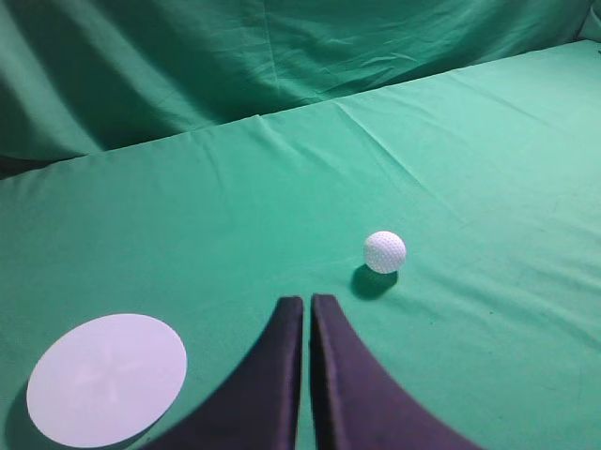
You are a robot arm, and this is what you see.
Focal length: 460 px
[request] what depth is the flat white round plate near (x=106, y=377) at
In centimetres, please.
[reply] ~33.7 centimetres
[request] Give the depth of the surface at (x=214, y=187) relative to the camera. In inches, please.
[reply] ~20.5 inches
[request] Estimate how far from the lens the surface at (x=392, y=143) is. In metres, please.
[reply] ~0.568 metres
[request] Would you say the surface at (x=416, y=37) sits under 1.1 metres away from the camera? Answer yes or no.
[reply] yes
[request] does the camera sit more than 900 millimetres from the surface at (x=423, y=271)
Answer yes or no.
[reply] no
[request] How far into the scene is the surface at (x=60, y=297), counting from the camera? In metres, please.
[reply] ~0.404 metres
